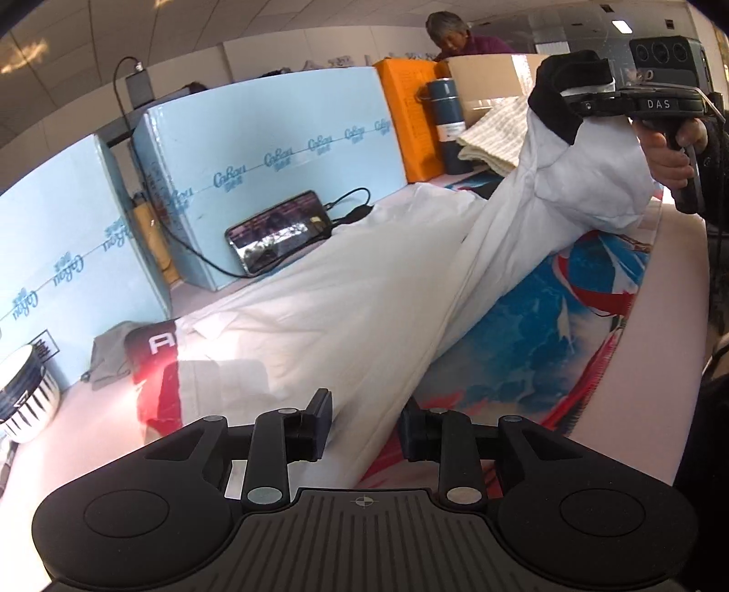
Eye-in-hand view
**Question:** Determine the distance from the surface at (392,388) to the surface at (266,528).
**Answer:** Approx. 12.0cm

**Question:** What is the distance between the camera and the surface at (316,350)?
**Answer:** Approx. 23.8cm

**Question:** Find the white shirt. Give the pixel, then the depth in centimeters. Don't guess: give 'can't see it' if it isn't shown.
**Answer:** (346,300), 29.4cm

